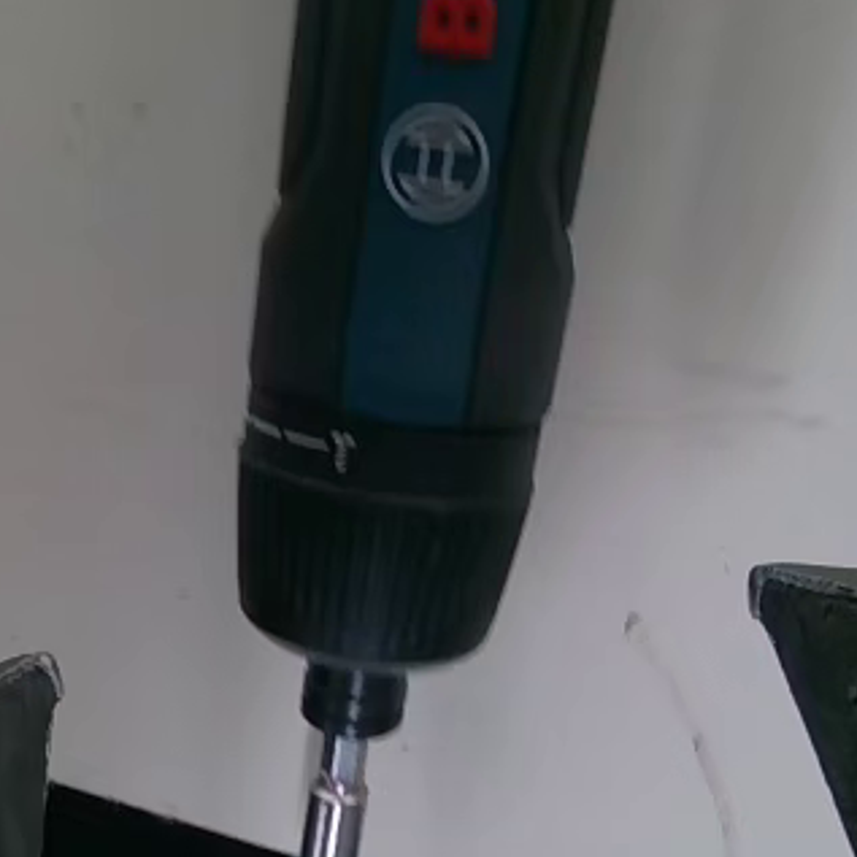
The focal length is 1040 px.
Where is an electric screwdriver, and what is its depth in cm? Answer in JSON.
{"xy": [447, 44], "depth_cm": 11.1}
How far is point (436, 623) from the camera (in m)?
0.14
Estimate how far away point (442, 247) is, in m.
0.12
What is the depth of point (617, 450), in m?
0.15
